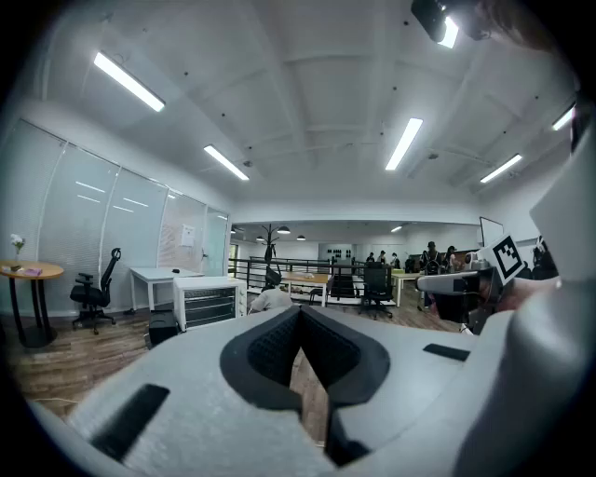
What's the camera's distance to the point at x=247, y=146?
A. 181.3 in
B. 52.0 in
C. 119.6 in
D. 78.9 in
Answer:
C.
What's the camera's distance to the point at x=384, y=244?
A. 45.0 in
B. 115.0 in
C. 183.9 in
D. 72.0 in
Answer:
C.
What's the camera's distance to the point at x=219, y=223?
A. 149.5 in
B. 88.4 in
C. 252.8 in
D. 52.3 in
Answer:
A.
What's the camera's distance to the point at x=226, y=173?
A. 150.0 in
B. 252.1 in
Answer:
A.
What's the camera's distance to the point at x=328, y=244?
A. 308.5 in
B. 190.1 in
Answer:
B.
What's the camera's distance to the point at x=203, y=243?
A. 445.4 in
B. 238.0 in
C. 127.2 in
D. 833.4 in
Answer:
C.
